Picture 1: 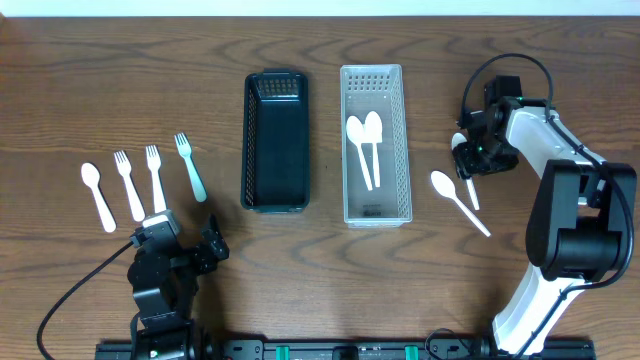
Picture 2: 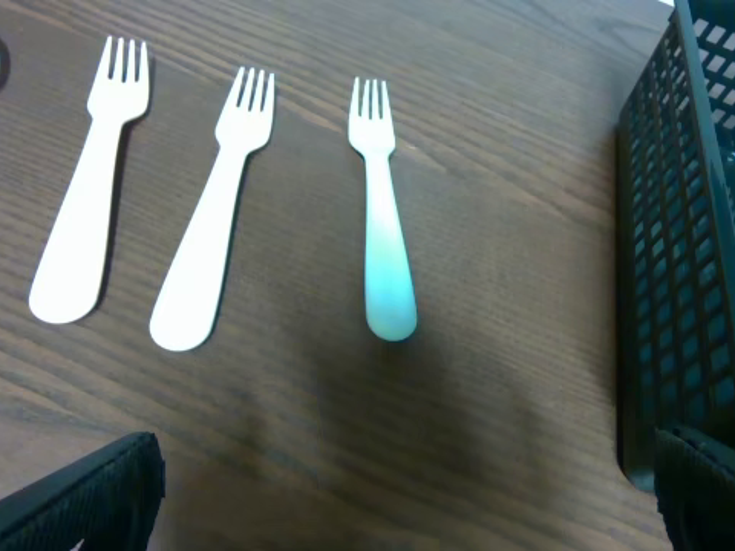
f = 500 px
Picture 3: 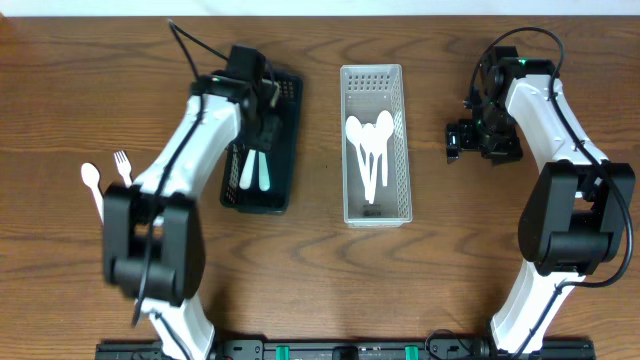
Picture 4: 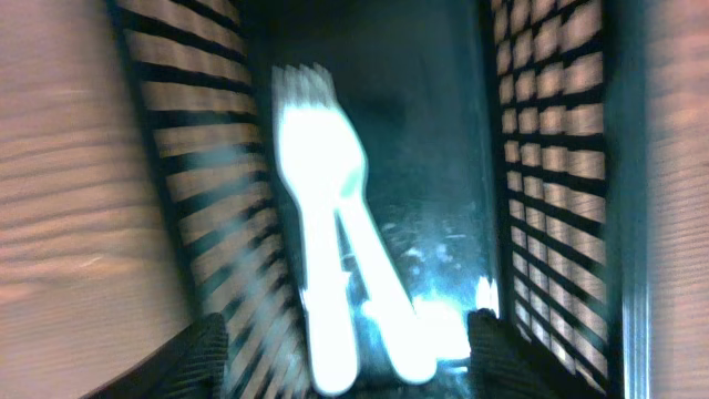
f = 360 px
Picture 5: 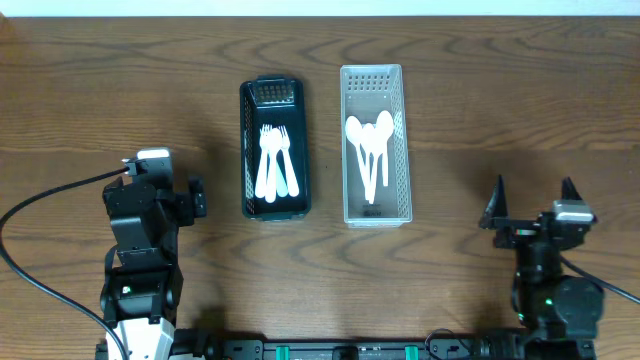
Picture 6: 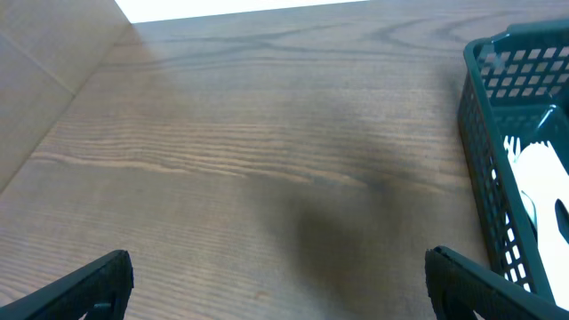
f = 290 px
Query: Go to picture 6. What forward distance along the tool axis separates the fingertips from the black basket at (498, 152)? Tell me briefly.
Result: That'd be 118 millimeters.
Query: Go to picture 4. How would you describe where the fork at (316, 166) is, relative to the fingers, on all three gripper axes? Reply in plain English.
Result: 19 millimeters left, 11 millimeters up and 90 millimeters forward in the gripper frame.
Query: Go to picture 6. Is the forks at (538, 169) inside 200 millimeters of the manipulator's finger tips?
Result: No
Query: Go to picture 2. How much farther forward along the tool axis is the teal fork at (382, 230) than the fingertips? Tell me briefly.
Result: Roughly 160 millimeters ahead of the tips.
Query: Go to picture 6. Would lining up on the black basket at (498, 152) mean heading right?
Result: Yes
